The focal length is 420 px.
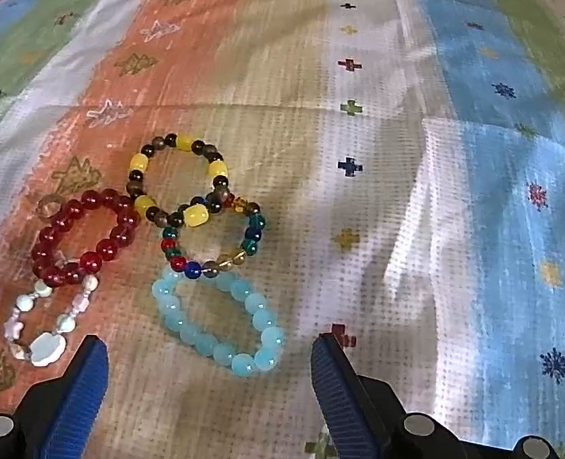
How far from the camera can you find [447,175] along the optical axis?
26.6 centimetres

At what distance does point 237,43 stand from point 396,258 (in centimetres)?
24.3

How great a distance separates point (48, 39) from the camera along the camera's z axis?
1.264 feet

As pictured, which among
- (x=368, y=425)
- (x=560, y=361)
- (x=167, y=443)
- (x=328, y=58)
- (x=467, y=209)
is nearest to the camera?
(x=368, y=425)

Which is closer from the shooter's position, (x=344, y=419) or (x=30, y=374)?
(x=344, y=419)

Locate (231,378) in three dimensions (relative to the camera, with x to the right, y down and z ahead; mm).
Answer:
(-24, 74, 199)

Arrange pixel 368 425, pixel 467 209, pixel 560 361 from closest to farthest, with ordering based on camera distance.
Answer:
pixel 368 425
pixel 560 361
pixel 467 209

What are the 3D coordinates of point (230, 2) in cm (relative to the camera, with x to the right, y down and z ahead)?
(-4.7, -24.5, 40.2)

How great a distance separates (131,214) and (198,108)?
0.105 m

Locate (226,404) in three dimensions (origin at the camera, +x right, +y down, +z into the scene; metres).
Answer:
(-0.026, 0.085, 0.191)

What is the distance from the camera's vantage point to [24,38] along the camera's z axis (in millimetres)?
393

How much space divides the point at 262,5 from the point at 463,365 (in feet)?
1.240

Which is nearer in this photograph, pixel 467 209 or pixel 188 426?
pixel 188 426

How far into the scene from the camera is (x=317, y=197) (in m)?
0.258

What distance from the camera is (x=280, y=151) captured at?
28.0 centimetres

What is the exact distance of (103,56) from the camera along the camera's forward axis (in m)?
0.358

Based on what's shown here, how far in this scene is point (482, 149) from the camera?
279 millimetres

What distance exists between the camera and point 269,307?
0.221 meters

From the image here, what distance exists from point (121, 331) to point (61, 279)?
50 millimetres

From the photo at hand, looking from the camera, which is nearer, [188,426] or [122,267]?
[188,426]

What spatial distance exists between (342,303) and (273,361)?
4.9 cm

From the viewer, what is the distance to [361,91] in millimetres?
314

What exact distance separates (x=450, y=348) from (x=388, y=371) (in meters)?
0.038
